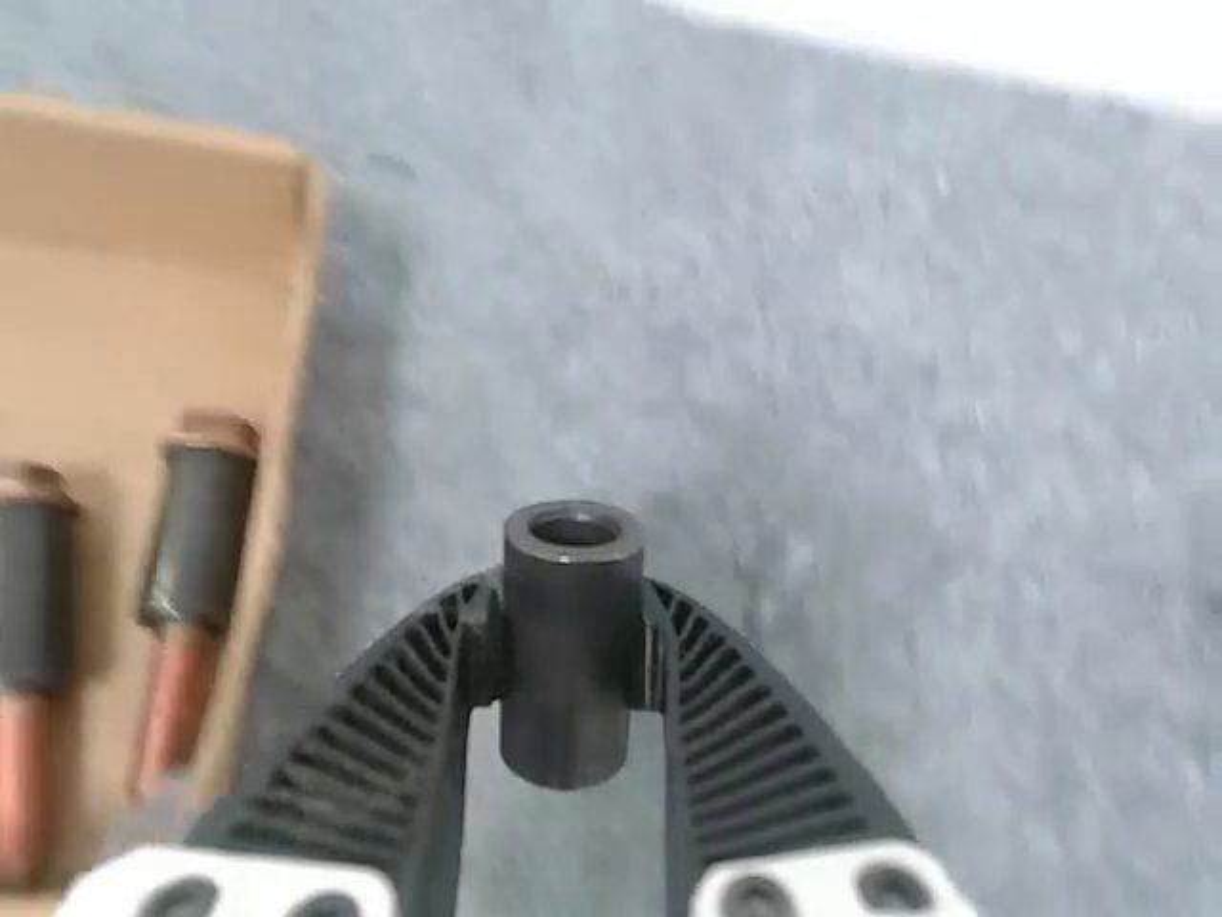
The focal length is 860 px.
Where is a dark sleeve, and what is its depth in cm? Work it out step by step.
Position in the image: (569, 660)
Edge pixels: (571, 501), (576, 789)
Apparent span = √((576 - 571)² + (789 - 501)²) = 288 px
Actual span ≈ 3.9 cm
Distance from the camera = focal length · actual span / apparent span = 860 · 3.9 / 288 = 11.6 cm
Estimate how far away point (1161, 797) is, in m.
0.208
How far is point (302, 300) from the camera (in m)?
0.180
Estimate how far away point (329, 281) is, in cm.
23.0
